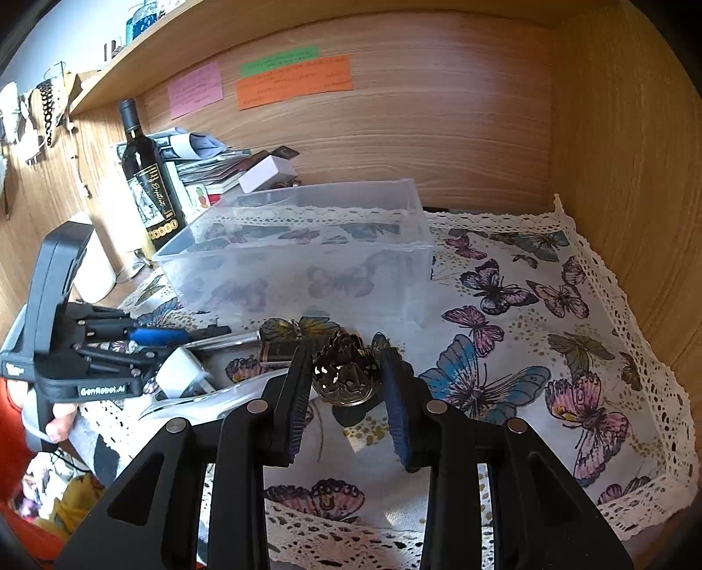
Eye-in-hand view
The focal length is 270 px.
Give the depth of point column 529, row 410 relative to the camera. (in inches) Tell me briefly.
Its depth is about 4.8 inches.
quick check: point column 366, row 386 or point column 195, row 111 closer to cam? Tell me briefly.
That would be point column 366, row 386.
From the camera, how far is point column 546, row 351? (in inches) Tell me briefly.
It's roughly 5.9 inches from the lens.
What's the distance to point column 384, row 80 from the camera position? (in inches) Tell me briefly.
12.2 inches.
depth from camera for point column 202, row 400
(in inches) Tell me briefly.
It's about 5.5 inches away.
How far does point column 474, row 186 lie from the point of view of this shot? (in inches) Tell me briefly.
Roughly 14.8 inches from the viewpoint.
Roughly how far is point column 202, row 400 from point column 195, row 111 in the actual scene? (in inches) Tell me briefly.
Looks like 20.9 inches.
